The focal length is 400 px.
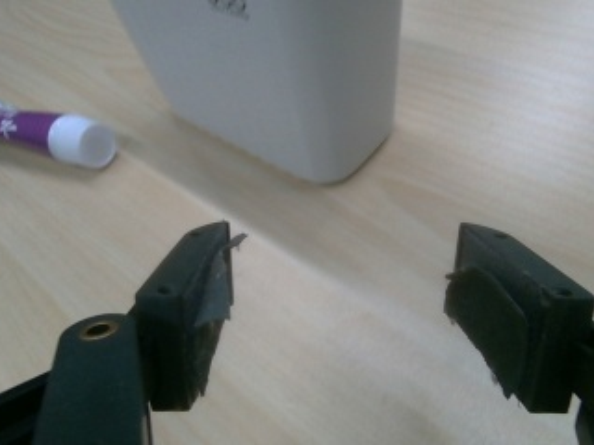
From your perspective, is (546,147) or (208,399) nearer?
(208,399)

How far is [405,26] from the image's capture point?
11.42 inches

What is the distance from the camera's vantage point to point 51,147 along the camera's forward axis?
0.233 meters

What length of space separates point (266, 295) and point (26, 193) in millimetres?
169

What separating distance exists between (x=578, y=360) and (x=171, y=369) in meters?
0.071

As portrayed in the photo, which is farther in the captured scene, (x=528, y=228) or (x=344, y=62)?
(x=528, y=228)

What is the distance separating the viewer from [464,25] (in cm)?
28.1

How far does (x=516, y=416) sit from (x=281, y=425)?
8.4cm

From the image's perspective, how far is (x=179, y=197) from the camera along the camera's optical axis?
0.224 m

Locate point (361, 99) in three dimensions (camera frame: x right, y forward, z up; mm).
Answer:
(29, 179, 55)

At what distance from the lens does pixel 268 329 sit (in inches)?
6.76

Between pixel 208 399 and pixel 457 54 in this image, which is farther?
pixel 457 54

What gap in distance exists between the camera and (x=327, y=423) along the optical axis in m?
0.147

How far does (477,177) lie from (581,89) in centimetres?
9.4

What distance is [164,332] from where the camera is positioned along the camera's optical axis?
0.228 ft

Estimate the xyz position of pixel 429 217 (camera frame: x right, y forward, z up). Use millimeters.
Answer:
(63, 191, 2)

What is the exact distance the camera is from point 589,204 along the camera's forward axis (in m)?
0.183
